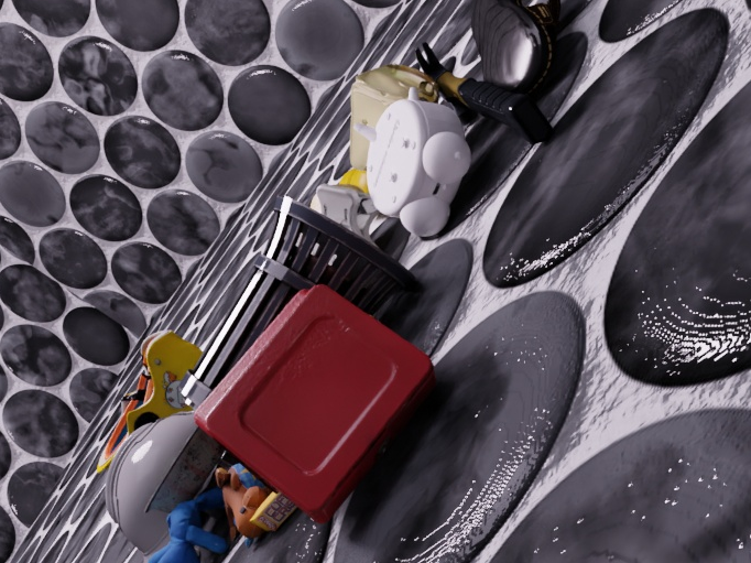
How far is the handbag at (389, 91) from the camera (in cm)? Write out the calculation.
Opposite edges: (350, 163), (435, 85)
Real size ≈ 13.9 cm
Size in the image = √((435 - 350)² + (163 - 85)²) = 115 px
Focal length ≈ 1010 px
Depth = focal length · real size / size in the image = 1010 · 13.9 / 115 = 122.1 cm
